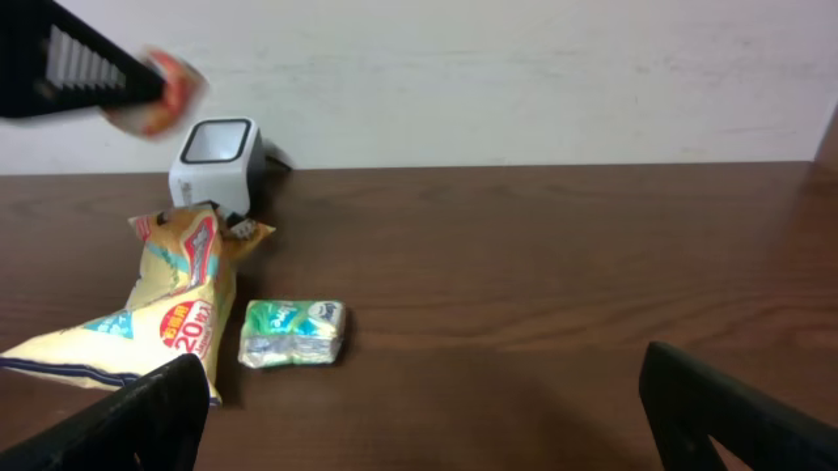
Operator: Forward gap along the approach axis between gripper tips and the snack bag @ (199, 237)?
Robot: It's 9.4 inches.
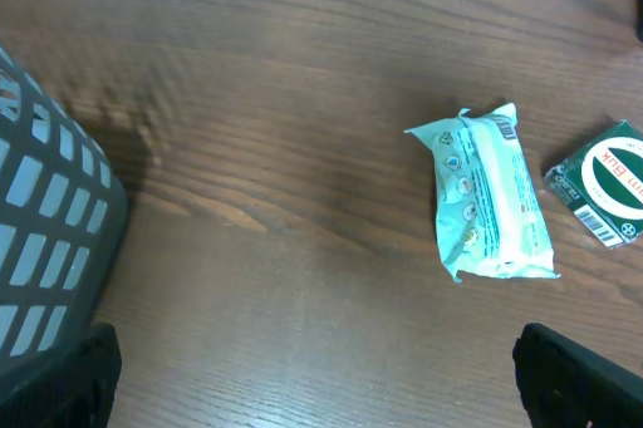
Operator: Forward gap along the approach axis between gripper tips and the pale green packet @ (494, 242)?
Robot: It's 5.6 inches.
